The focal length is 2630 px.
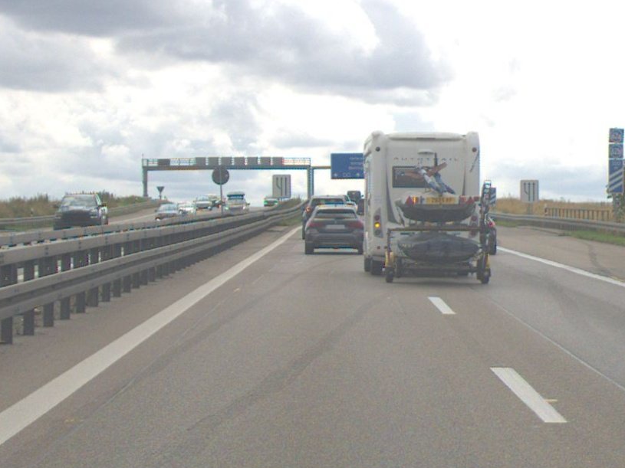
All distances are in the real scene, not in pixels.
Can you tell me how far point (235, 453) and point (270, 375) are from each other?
22.2 ft

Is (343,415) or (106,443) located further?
(343,415)

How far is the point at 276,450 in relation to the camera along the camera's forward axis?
15907 millimetres

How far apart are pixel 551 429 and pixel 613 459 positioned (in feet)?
6.17

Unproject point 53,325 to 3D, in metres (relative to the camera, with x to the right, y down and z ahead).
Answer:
(-2.96, 1.04, 30.08)

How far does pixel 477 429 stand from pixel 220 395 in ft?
10.9

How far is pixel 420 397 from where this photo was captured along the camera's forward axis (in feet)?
66.2

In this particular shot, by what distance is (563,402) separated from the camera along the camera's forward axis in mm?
19785

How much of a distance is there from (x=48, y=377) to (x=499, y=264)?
1017 inches

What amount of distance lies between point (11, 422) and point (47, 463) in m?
2.53

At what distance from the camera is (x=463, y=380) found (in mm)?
22173

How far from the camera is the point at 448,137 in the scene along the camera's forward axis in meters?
51.6

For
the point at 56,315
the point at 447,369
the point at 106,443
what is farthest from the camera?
the point at 56,315

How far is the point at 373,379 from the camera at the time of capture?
72.9 ft

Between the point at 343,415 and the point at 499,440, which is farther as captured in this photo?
the point at 343,415

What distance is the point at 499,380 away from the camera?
870 inches

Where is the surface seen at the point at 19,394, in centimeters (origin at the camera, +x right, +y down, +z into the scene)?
(-226, 123, 2030)

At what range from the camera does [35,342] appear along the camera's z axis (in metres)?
27.6

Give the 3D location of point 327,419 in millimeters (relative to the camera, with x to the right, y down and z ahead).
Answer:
(105, 1265, 18008)

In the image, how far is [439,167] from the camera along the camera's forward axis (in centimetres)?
4870

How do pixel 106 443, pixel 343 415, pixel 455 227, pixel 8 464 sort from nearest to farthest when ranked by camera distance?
pixel 8 464 < pixel 106 443 < pixel 343 415 < pixel 455 227

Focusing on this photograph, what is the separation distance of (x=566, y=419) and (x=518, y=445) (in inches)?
75.3

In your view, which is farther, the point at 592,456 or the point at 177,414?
the point at 177,414
